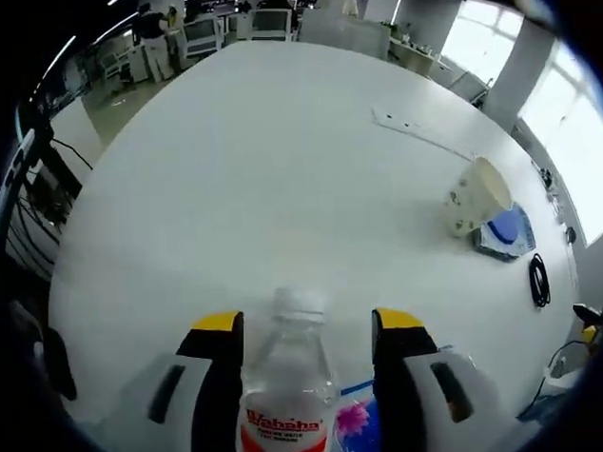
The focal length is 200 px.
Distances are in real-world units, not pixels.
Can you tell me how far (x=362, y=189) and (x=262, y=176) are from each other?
103 mm

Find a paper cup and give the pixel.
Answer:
(472, 195)

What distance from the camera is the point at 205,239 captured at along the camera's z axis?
15.8 centimetres

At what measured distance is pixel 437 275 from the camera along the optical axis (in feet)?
0.535

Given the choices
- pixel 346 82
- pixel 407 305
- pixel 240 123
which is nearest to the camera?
pixel 407 305

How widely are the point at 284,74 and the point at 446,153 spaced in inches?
13.87

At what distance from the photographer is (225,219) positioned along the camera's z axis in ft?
0.553

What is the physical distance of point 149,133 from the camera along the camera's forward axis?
0.218 meters

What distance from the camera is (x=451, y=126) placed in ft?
1.115

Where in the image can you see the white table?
(245,160)

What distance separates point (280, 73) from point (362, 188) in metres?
0.328

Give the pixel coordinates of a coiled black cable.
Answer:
[539,282]

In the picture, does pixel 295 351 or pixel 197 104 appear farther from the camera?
pixel 197 104

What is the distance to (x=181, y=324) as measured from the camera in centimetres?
12.3

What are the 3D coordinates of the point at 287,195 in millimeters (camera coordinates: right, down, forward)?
(-13, -28, 186)

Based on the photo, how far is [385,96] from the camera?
1.104ft

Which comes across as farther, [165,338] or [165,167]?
[165,167]

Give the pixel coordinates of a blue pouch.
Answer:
[508,233]

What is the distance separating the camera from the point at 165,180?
18.2cm

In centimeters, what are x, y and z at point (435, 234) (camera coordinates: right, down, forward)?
(14.6, 1.0, 18.5)

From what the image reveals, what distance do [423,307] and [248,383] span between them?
160 millimetres

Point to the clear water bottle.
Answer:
[287,393]
